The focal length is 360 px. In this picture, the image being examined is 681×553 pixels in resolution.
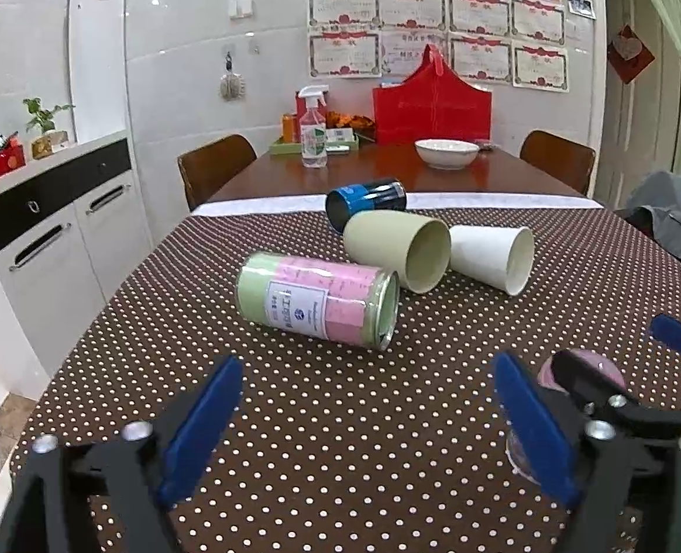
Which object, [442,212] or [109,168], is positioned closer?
[442,212]

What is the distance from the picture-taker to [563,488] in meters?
0.057

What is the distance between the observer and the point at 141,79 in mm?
1220

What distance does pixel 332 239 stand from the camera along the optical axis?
1.682 ft

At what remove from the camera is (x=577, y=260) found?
42.6 cm

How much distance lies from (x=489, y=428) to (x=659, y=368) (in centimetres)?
19.8

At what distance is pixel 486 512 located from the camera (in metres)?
0.170

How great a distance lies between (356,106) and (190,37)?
2.511ft

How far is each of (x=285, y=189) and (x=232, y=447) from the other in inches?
24.05

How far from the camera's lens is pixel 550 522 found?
0.152 meters

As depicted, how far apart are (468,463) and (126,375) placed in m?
0.295

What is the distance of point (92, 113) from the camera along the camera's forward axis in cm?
125.8

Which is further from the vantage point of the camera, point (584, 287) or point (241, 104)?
point (241, 104)

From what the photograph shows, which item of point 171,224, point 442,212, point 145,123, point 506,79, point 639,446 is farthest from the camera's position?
point 171,224

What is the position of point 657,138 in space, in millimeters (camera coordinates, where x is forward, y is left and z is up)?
(1535, -2059, 880)

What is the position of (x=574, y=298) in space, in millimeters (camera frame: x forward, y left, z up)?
(350, -266, -28)

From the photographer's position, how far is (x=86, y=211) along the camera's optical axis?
111.3 cm
